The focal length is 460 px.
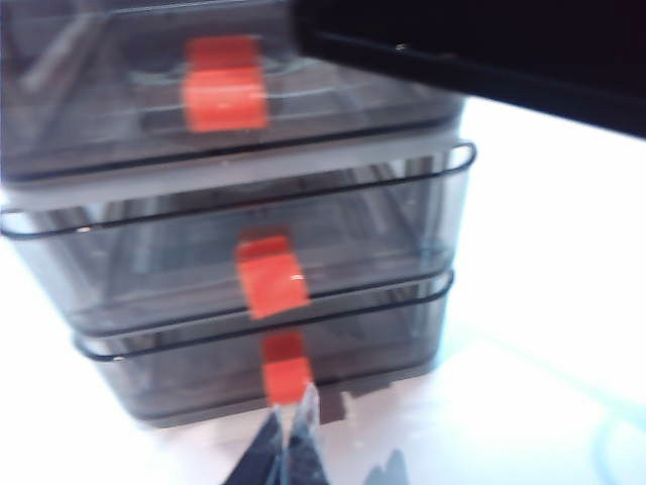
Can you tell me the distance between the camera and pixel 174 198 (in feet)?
0.399

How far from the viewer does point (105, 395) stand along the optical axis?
0.632 ft

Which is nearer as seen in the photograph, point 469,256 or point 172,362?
point 172,362

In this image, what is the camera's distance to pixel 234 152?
0.378 ft

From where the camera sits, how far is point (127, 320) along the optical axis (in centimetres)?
14.4

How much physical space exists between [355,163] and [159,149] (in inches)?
1.93

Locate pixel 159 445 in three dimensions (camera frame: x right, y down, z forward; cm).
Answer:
(-6.5, 7.6, 17.5)

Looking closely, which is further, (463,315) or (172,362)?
(463,315)

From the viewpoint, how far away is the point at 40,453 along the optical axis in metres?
0.174

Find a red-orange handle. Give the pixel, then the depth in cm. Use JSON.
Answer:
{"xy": [270, 275], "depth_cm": 12.6}

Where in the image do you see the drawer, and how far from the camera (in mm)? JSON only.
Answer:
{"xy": [251, 201], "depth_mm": 125}

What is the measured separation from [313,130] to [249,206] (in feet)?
0.091

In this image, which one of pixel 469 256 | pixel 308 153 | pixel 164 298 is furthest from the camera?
pixel 469 256

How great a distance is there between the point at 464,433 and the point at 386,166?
0.109m

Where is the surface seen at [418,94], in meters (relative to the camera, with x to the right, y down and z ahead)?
(0.022, -0.037, 0.114)

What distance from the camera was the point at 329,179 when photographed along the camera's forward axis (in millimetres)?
126

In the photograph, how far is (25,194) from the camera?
0.114 m

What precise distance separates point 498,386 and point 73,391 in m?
0.177

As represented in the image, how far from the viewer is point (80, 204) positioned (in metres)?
0.117
